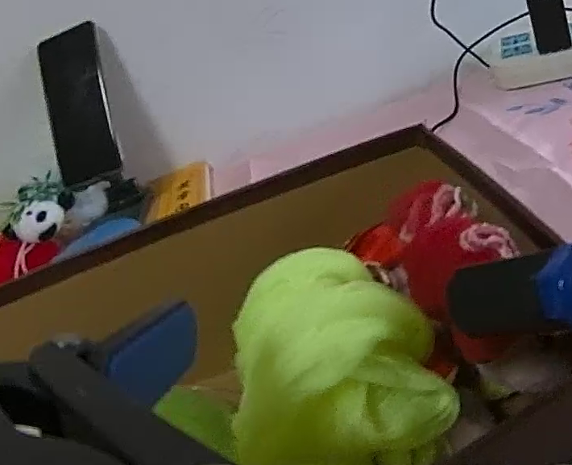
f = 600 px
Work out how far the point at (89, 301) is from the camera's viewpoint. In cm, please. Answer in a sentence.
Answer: The camera sees the point at (89, 301) at a depth of 34.1 cm.
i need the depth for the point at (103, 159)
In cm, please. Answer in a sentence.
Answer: The distance between the lens and the point at (103, 159) is 58.6 cm.
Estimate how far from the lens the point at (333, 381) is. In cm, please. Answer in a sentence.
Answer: The distance from the camera to the point at (333, 381) is 17.3 cm.
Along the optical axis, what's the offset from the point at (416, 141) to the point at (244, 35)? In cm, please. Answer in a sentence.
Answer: The point at (244, 35) is more remote from the camera than the point at (416, 141) by 30.2 cm.
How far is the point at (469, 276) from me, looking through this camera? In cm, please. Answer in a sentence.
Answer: Judging by eye, the point at (469, 276) is 14.3 cm from the camera.
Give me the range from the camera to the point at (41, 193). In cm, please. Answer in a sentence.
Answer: The point at (41, 193) is at a depth of 59.7 cm.
